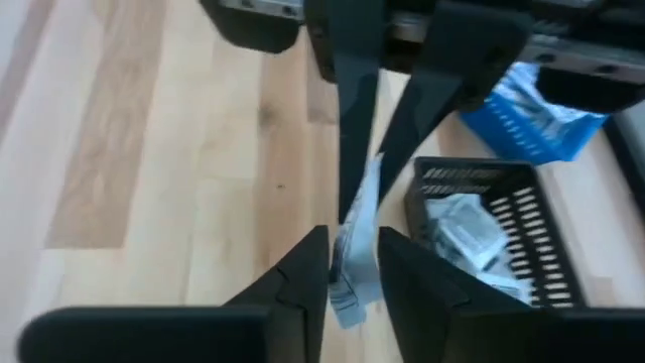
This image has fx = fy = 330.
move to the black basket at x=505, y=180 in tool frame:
Right by 143 mm, down by 40 mm, forward by 164 mm
